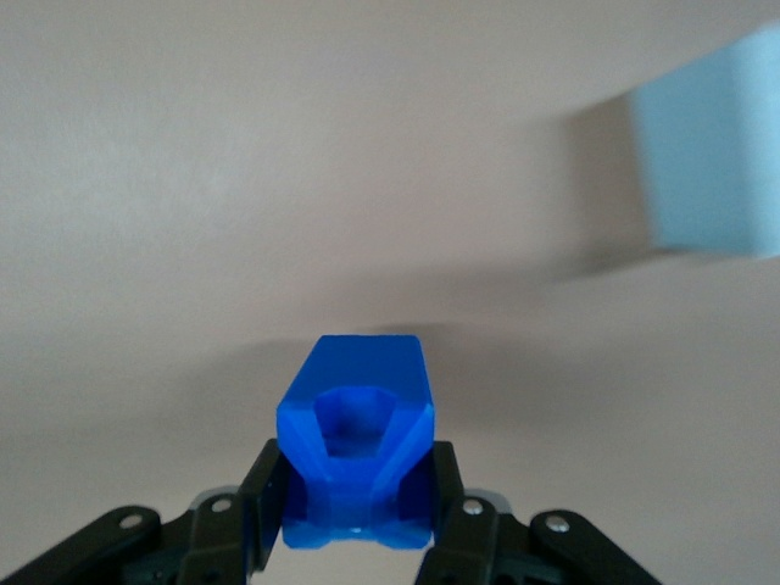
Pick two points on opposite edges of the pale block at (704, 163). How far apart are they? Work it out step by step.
Real size ≈ 9.2 cm
Opposite edges: (704, 57), (704, 251)
Size in pixels = 251 - 57 = 194 px
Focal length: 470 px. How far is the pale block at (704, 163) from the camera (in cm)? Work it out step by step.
Distance = focal length × real size / size in pixels = 470 × 9.2 / 194 = 22.3 cm
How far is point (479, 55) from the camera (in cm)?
25.1
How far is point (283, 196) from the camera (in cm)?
25.6
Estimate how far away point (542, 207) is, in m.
0.266
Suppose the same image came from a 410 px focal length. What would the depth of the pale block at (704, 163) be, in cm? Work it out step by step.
Distance = focal length × real size / size in pixels = 410 × 9.2 / 194 = 19.4 cm
